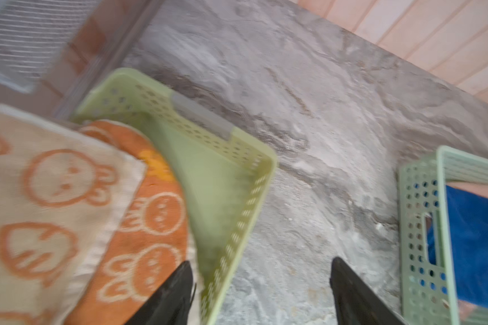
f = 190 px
**Question:** Which horizontal direction does the pale green perforated plastic basket seen at <224, 165> take toward the blue towel seen at <481, 264> in this image, right or left?
**Answer:** right

**Question:** If you use the cloth seen at <68, 181> as a reference, is the pale green perforated plastic basket seen at <224, 165> on the left or the right in the photo?
**Answer:** right

**Question:** As the frame is displayed, does the blue towel seen at <481, 264> sit down or up from the cloth seen at <68, 181>?
**Answer:** down

**Question:** Does sliding the cloth seen at <68, 181> across to the pale green perforated plastic basket seen at <224, 165> bring it closer to the camera or take it farther from the camera?
**Answer:** farther

**Question:** For reaching the pale green perforated plastic basket seen at <224, 165>, does the blue towel seen at <481, 264> go up or down in the picture?
**Answer:** up

